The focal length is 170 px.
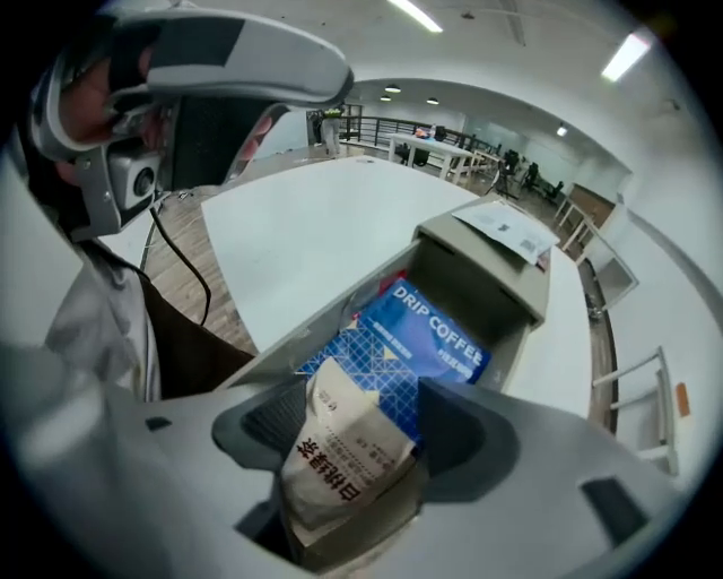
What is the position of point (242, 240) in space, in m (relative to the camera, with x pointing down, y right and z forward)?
(-0.078, -0.174, 0.211)

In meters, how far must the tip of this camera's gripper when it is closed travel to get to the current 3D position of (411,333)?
0.049

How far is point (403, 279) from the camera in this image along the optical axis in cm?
14.1

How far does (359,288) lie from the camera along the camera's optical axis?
0.106m

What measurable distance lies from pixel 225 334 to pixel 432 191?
1229 mm

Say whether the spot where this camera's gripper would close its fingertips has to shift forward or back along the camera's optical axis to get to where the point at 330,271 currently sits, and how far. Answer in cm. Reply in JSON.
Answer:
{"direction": "forward", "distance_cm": 7.6}

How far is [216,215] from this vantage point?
10.32 inches

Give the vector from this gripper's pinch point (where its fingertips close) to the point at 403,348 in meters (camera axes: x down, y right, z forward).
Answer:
(-0.017, 0.034, 0.001)

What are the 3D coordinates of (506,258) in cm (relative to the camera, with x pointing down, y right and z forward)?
(-2.8, 11.2, 10.9)

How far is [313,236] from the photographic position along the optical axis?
0.219 m

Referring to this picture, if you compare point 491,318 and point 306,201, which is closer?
point 491,318

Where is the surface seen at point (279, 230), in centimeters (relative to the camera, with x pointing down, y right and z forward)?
(-9.4, -12.2, 22.8)

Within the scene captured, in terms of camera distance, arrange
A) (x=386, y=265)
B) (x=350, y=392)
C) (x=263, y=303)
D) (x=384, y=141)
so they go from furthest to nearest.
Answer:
(x=384, y=141), (x=263, y=303), (x=386, y=265), (x=350, y=392)

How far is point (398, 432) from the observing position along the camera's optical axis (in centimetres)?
8.0

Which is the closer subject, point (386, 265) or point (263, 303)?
point (386, 265)

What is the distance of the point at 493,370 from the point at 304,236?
24.4 cm

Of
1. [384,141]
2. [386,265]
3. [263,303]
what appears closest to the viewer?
[386,265]

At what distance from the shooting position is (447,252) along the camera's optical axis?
0.394ft

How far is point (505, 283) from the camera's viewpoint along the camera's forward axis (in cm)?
9.3

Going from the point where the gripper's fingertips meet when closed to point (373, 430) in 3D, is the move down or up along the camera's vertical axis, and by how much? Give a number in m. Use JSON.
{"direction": "down", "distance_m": 0.023}

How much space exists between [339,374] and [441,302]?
0.343 feet

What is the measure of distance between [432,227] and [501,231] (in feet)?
0.201

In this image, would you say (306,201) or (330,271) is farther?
(306,201)

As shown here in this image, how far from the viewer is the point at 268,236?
21.6 cm

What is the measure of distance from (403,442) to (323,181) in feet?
1.528

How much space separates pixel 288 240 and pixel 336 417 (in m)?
0.209

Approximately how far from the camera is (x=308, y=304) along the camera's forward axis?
155mm
